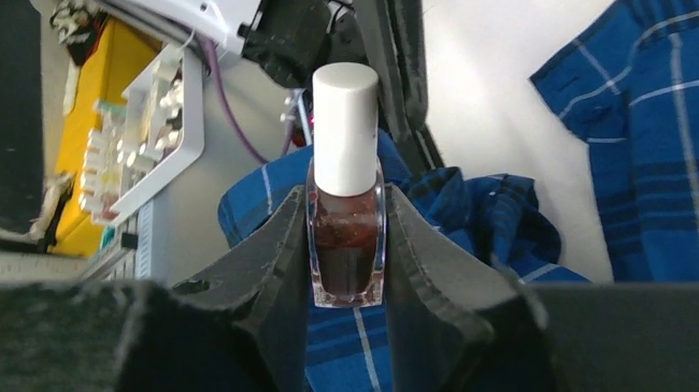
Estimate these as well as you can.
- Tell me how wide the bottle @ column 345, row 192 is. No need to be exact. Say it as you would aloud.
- two centimetres
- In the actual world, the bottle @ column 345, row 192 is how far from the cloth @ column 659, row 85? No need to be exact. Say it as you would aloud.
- twenty-four centimetres
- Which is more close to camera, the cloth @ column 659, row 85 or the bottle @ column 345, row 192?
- the bottle
